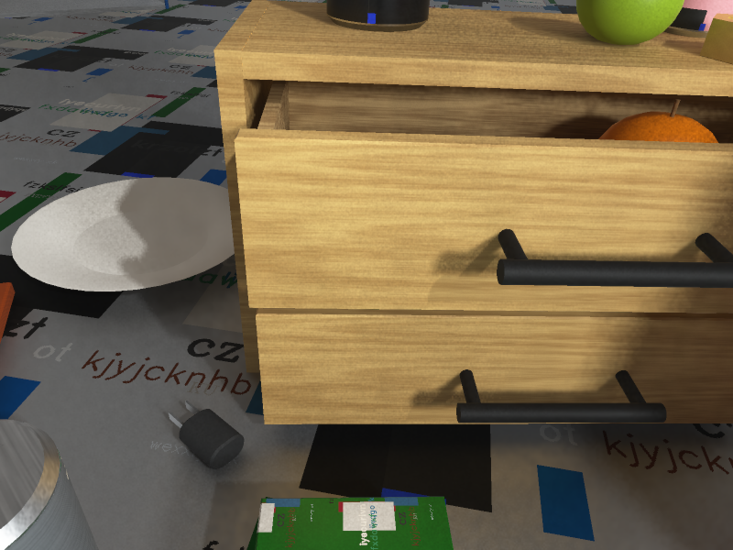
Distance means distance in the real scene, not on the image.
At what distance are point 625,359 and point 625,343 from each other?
14 mm

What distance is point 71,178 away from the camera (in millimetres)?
660

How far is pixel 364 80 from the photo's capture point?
29.6 cm

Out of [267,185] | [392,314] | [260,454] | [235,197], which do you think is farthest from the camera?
[260,454]

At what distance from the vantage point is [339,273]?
27.0 centimetres

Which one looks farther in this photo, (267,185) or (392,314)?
(392,314)

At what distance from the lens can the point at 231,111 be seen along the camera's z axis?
302 mm

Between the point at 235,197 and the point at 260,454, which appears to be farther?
the point at 260,454

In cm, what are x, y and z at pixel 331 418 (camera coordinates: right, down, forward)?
(-2.2, 9.0, 35.2)

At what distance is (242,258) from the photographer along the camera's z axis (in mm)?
355

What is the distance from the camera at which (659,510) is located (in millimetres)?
333

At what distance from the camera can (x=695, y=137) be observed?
0.32 m

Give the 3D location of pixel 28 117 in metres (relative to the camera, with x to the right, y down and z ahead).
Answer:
(-0.492, -0.229, 0.816)

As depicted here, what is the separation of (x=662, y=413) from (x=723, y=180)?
0.443 feet

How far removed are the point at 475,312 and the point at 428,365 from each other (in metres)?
0.04

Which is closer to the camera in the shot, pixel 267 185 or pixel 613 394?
pixel 267 185

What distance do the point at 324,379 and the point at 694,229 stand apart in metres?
0.21

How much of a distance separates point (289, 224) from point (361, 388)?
12.9cm

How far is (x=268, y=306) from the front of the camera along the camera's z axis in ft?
0.92

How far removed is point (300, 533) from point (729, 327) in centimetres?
26.4

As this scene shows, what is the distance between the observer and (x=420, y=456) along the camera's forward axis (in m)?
0.36

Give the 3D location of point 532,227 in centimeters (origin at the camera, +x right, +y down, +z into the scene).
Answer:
(7.7, -2.2, 26.0)

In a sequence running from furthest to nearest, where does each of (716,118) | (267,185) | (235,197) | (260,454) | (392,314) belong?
1. (716,118)
2. (260,454)
3. (235,197)
4. (392,314)
5. (267,185)
